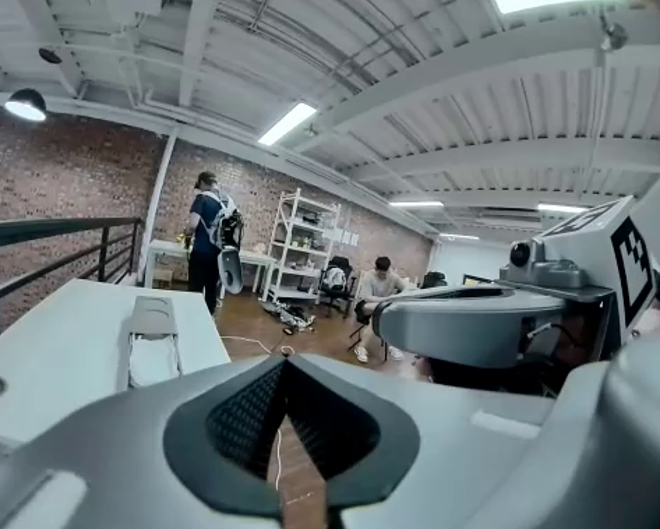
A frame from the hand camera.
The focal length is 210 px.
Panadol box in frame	No.
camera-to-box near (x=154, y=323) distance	33 centimeters.
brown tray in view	No.
